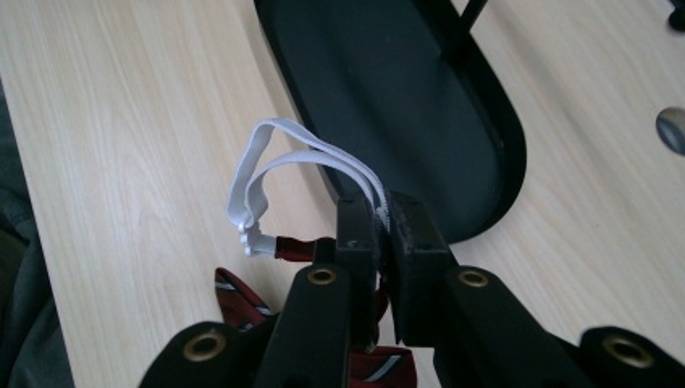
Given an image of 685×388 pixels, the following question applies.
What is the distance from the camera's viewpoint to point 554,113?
0.309 meters

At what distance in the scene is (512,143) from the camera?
28.6 cm

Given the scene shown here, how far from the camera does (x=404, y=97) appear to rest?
11.62 inches

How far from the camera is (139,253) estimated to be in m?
0.246

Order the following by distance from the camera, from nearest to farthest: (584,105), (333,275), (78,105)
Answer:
(333,275)
(78,105)
(584,105)

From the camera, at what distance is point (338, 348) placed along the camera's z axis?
0.174 feet

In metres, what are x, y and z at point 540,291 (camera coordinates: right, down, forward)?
(0.150, 0.074, 0.264)

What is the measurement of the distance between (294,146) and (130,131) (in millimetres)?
127

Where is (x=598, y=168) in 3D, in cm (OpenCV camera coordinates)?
(21.9, -2.1, 29.8)

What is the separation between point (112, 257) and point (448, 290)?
0.253m

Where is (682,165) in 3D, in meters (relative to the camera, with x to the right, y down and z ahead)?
(0.299, -0.025, 0.307)

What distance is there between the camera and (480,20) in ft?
1.082

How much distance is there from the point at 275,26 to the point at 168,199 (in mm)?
171

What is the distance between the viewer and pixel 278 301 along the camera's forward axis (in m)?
0.245

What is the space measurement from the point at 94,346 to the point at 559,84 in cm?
42.2

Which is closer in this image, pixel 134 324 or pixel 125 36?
pixel 134 324

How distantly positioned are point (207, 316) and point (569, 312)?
0.263 meters

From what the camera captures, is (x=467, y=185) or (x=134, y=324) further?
(x=467, y=185)

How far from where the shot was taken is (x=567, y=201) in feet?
0.941

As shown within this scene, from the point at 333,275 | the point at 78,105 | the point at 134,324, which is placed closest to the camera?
the point at 333,275

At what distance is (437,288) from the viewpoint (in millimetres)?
74

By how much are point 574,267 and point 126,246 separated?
0.334 m

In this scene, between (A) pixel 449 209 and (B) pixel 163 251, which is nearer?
(B) pixel 163 251
